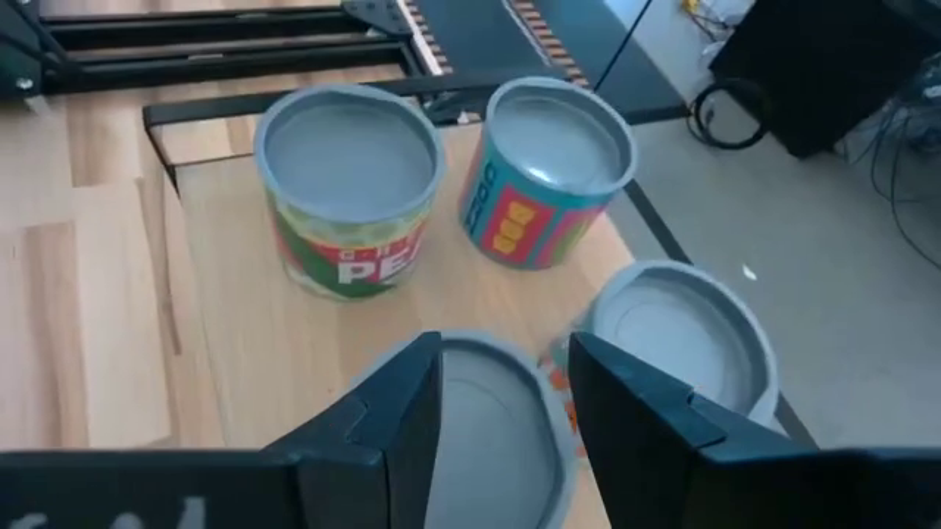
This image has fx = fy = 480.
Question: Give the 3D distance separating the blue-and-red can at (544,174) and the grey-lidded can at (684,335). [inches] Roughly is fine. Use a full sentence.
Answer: In the real scene, the blue-and-red can at (544,174) and the grey-lidded can at (684,335) are separated by 3 inches, point to point.

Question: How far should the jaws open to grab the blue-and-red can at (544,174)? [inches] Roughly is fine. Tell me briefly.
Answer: The blue-and-red can at (544,174) is roughly 2 inches across.

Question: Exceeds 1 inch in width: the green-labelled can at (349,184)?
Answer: Yes.

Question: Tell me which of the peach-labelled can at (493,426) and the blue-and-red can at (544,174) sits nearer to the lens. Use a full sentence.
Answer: Of the peach-labelled can at (493,426) and the blue-and-red can at (544,174), the lower depth value goes to the peach-labelled can.

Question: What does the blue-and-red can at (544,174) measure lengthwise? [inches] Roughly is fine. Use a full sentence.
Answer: Tip to tip, the blue-and-red can at (544,174) measures about 3 inches.

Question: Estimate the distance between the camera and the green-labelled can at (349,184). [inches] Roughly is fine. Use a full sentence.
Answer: The green-labelled can at (349,184) lies at roughly 7 inches from the camera.

